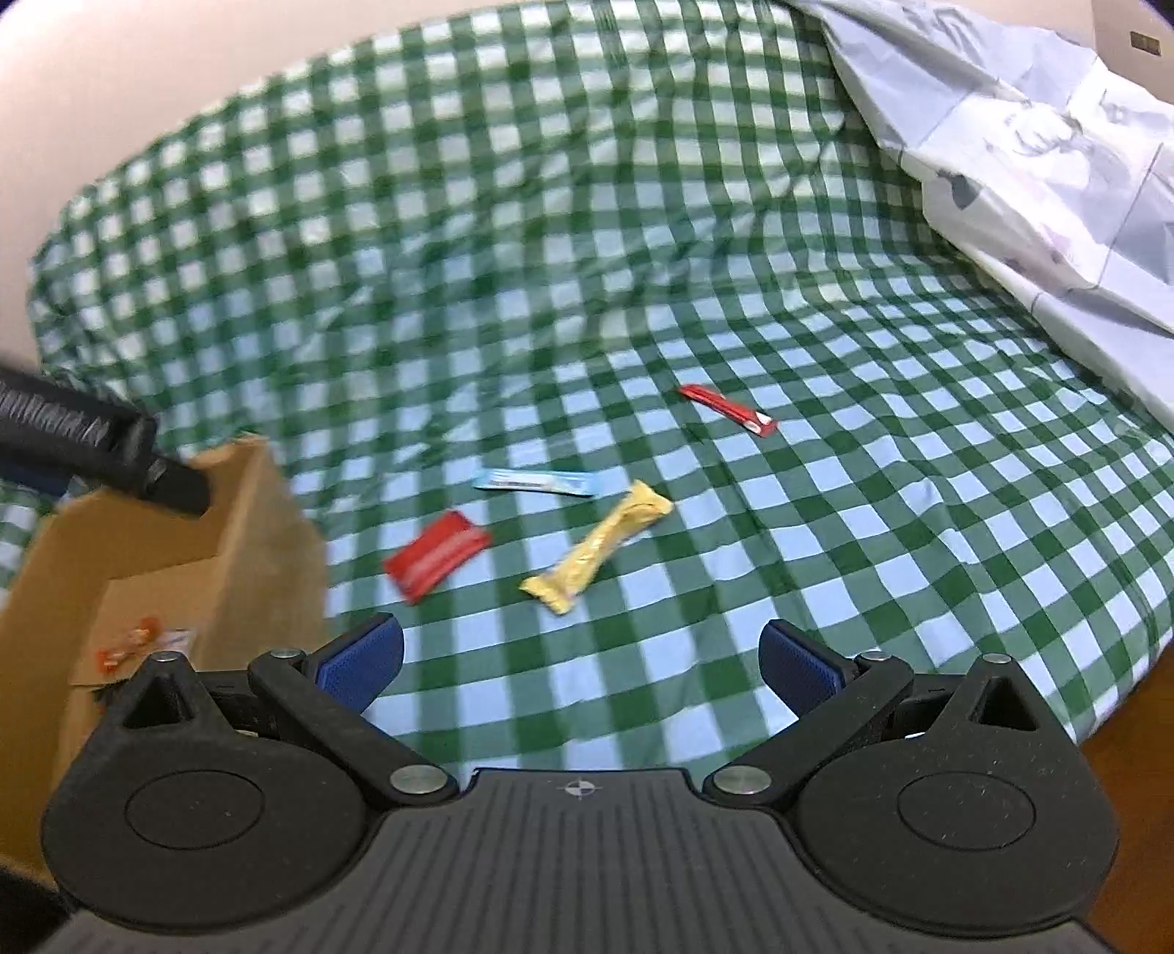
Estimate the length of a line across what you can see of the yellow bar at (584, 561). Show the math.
Actual span ~ 11.6 cm
Opposite edges: (540, 601), (660, 494)
Span in the image = sqrt((660 - 540)**2 + (601 - 494)**2) = 161 px
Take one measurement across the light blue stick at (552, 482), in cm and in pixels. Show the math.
Actual span ~ 10.4 cm
Opposite edges: (477, 477), (596, 486)
Span in the image = sqrt((596 - 477)**2 + (486 - 477)**2) = 119 px
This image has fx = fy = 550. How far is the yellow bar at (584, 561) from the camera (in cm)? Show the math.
Distance from the camera = focal length * actual span / span in the image = 550 * 11.6 / 161 = 39.6 cm
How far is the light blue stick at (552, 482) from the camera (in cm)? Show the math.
Distance from the camera = focal length * actual span / span in the image = 550 * 10.4 / 119 = 48.1 cm
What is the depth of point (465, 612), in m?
0.37
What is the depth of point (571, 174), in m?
0.54
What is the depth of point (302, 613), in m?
0.35
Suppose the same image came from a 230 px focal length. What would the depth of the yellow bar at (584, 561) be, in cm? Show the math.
Distance from the camera = focal length * actual span / span in the image = 230 * 11.6 / 161 = 16.6 cm
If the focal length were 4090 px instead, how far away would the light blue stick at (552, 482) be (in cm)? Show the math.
Distance from the camera = focal length * actual span / span in the image = 4090 * 10.4 / 119 = 357.4 cm
